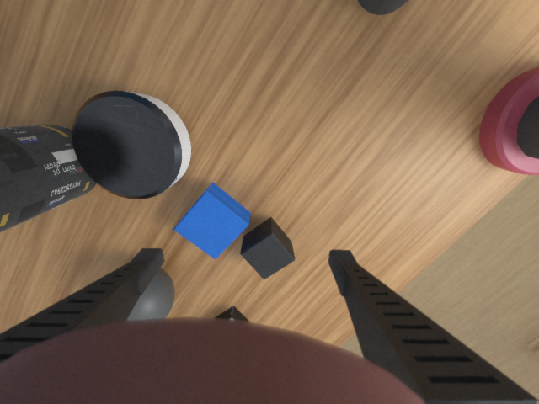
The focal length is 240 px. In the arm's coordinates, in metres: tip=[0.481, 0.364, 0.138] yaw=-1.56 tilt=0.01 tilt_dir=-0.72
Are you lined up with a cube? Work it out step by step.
Cube: at (267, 248)
Going straight down, the gripper lands at: (256, 181)
Offset right in the image: about 0.010 m
Offset up in the image: about -0.052 m
Image right, in the arm's axes = (cos(yaw), sin(yaw)) = (cos(-1.56), sin(-1.56)) = (0.011, -1.000)
Image up, in the arm's axes = (-sin(yaw), cos(yaw)) = (1.000, 0.011)
Move = offset right * image right + offset up * image up = 0.010 * (0.011, -1.000) + (-0.052) * (1.000, 0.011) = (-0.052, -0.011) m
New position = tip + move = (0.481, 0.364) + (-0.052, -0.011) = (0.429, 0.353) m
Length of the move = sqrt((-0.052)^2 + (-0.011)^2) = 0.053 m
Lined up (within 0.02 m)? 0.053 >= 0.02, so no
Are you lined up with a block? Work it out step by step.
Block: at (214, 221)
Going straight down, the gripper lands at: (256, 181)
Offset right in the image: about -0.037 m
Offset up in the image: about -0.029 m
Image right, in the arm's axes = (cos(yaw), sin(yaw)) = (cos(-1.56), sin(-1.56)) = (0.011, -1.000)
Image up, in the arm's axes = (-sin(yaw), cos(yaw)) = (1.000, 0.011)
Move = offset right * image right + offset up * image up = -0.037 * (0.011, -1.000) + (-0.029) * (1.000, 0.011) = (-0.029, 0.037) m
New position = tip + move = (0.481, 0.364) + (-0.029, 0.037) = (0.452, 0.401) m
Length of the move = sqrt((-0.029)^2 + 0.037^2) = 0.047 m
Lined up (within 0.02 m)? 0.047 >= 0.02, so no
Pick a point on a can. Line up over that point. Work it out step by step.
Can: at (130, 143)
Going straight down, the gripper lands at: (256, 181)
Offset right in the image: about -0.096 m
Offset up in the image: about 0.040 m
Image right, in the arm's axes = (cos(yaw), sin(yaw)) = (cos(-1.56), sin(-1.56)) = (0.011, -1.000)
Image up, in the arm's axes = (-sin(yaw), cos(yaw)) = (1.000, 0.011)
Move = offset right * image right + offset up * image up = -0.096 * (0.011, -1.000) + 0.040 * (1.000, 0.011) = (0.039, 0.096) m
New position = tip + move = (0.481, 0.364) + (0.039, 0.096) = (0.520, 0.460) m
Length of the move = sqrt(0.039^2 + 0.096^2) = 0.104 m
Lined up to begin with (within 0.02 m)? 0.104 >= 0.02, so no
